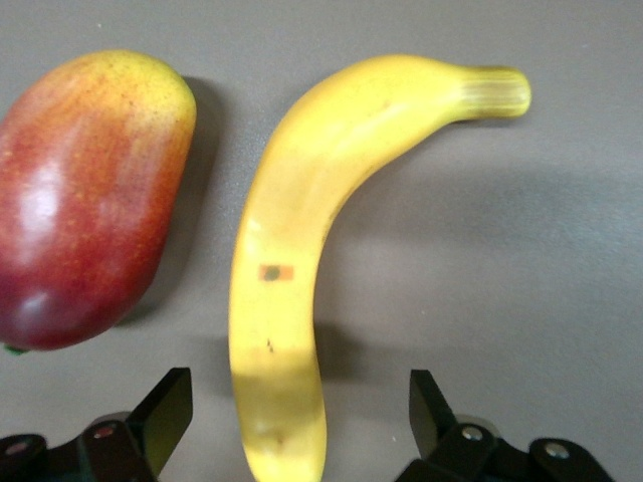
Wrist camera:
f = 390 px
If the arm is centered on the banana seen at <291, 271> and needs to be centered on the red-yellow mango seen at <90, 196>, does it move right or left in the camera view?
left

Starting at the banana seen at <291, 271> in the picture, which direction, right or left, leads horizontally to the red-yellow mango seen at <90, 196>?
left

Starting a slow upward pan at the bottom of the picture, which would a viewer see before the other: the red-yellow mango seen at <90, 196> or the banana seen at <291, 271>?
the banana

